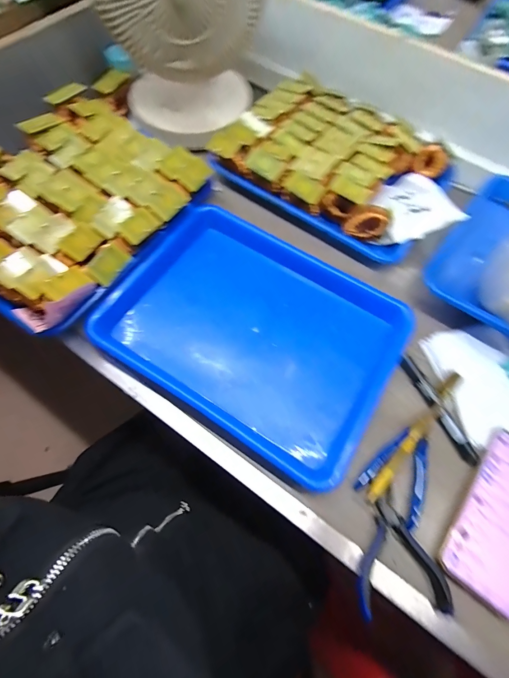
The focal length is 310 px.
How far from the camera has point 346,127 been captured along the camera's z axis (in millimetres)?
476

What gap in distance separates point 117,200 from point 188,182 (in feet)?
0.34

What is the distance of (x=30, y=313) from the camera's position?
371 millimetres

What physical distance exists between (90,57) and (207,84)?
0.24m

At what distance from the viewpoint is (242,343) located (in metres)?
0.40

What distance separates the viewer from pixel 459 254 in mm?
416

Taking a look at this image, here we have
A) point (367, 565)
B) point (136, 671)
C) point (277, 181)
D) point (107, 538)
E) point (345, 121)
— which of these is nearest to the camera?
point (136, 671)

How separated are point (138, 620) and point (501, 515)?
34.8 centimetres

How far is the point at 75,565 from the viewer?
19.1 centimetres

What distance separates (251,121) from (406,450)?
1.619 ft

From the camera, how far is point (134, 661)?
150 mm

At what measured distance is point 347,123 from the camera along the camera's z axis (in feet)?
1.58

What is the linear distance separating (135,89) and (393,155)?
1.378 feet

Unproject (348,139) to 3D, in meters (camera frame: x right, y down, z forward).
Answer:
(0.139, -0.297, 0.463)

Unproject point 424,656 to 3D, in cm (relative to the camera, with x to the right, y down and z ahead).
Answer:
(26.5, 49.6, 48.4)

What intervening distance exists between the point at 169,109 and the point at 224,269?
0.28m

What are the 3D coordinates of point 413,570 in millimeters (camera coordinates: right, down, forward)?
(154, 226, 302)

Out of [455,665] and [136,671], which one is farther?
[455,665]

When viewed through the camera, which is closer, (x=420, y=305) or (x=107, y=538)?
(x=107, y=538)

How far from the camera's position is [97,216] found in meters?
0.39

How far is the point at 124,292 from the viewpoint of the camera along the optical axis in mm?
389

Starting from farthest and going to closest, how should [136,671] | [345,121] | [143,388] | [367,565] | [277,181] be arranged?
[345,121], [277,181], [143,388], [367,565], [136,671]

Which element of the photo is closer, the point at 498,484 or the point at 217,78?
the point at 498,484
